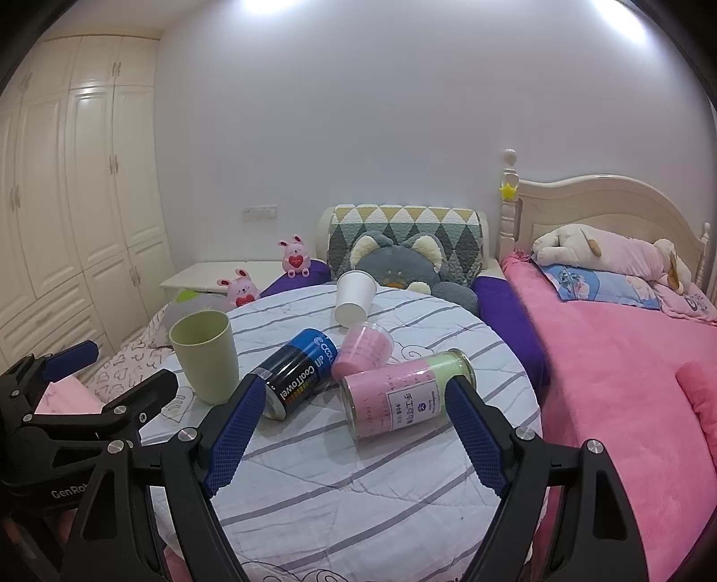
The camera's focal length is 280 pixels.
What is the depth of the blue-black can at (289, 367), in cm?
31.6
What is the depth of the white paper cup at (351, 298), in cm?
45.9
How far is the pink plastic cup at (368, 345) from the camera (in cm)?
34.0
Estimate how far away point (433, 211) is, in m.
1.128
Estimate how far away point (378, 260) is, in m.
1.025
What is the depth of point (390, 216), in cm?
114.4
